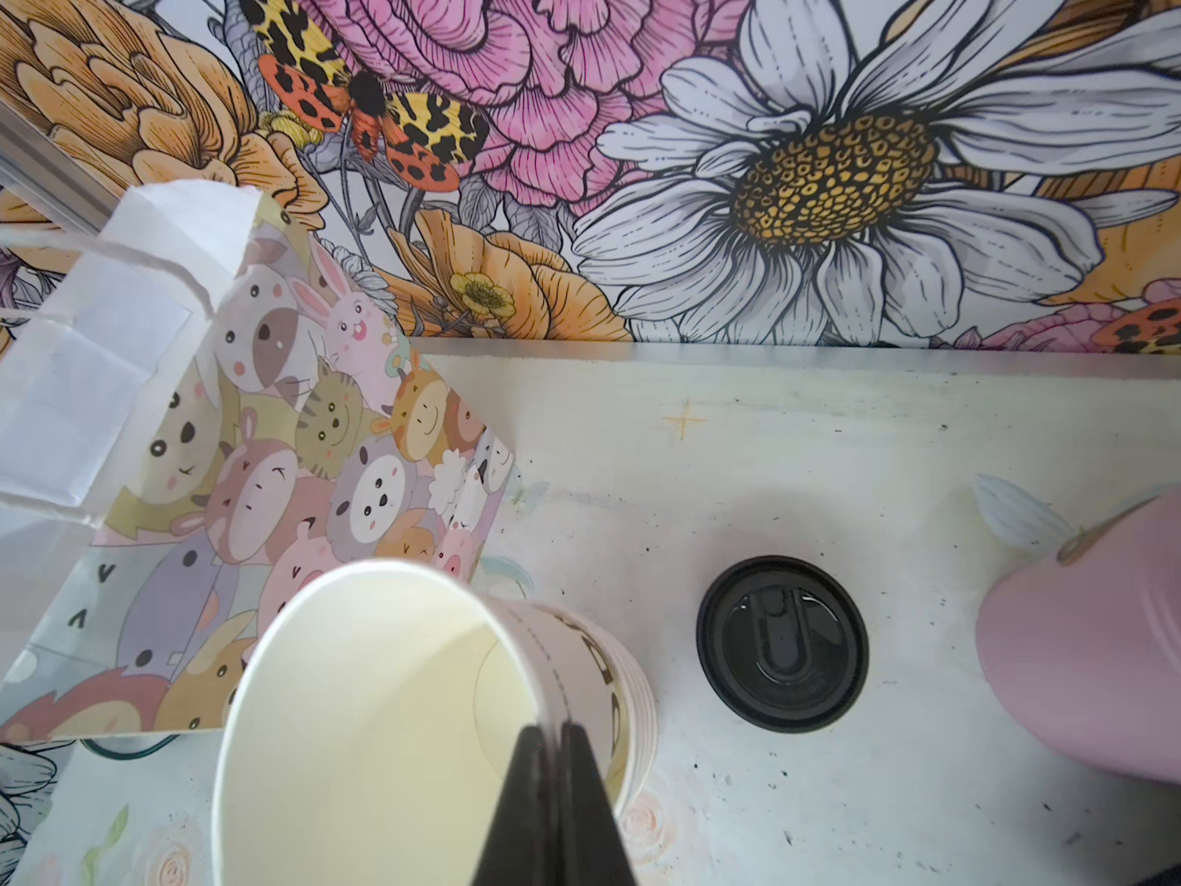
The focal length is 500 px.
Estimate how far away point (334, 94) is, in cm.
32.6
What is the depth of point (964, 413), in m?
0.342
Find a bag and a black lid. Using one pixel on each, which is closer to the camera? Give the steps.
Bag: at (209, 435), depth ≈ 19.3 cm
Black lid: at (780, 635), depth ≈ 27.2 cm
Comparison: 19.3 < 27.2
Closer to the camera: bag
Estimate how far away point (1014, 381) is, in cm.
34.0
